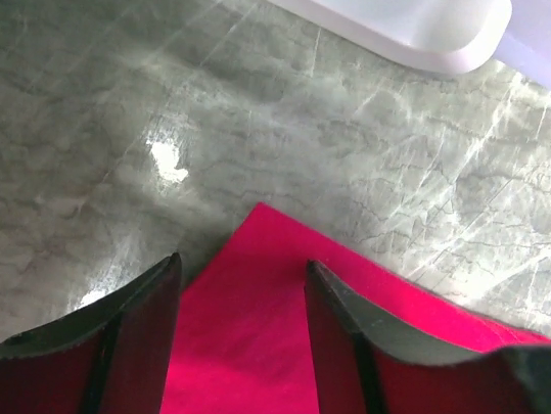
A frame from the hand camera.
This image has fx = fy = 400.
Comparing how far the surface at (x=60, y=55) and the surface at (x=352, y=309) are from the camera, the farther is the surface at (x=60, y=55).
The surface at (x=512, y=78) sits 16 centimeters from the camera.
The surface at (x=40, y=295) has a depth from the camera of 15 centimeters.
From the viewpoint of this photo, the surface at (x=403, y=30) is 13 centimeters away.
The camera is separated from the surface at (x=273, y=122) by 15 centimeters.
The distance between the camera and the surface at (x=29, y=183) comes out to 14 centimeters.
